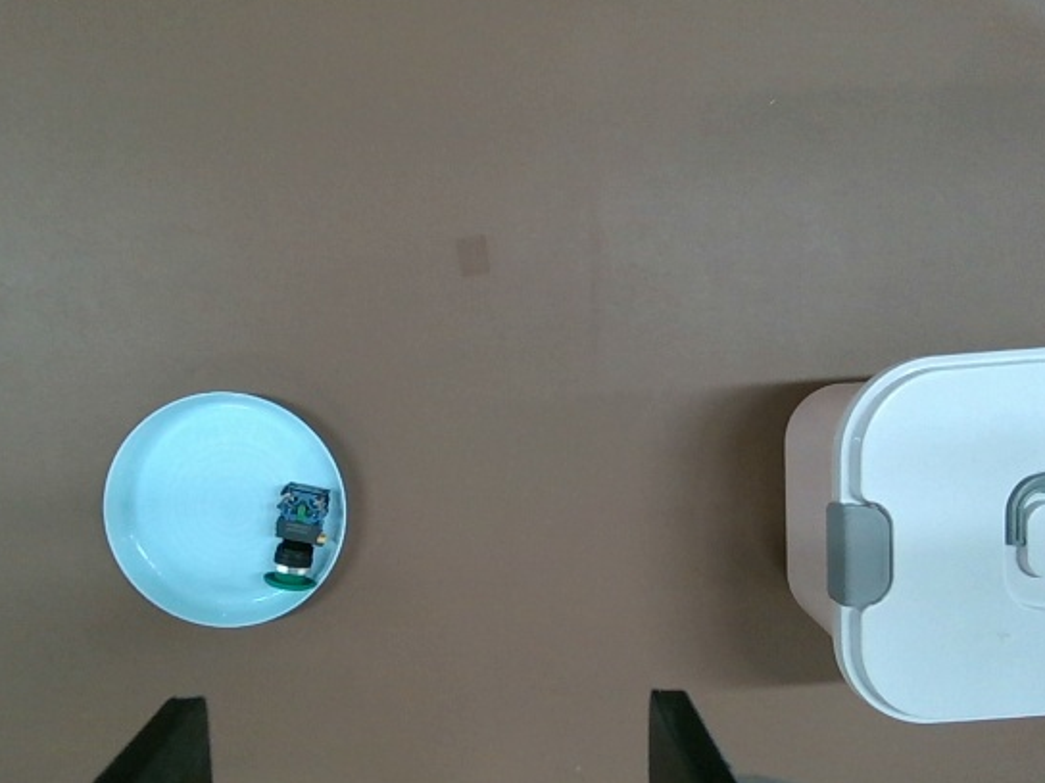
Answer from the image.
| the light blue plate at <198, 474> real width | 184 mm |
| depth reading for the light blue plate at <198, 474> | 584 mm |
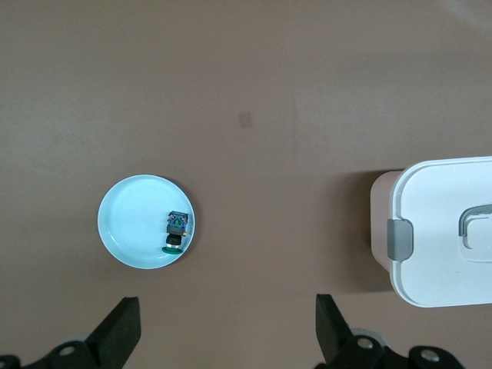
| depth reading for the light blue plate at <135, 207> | 584 mm |
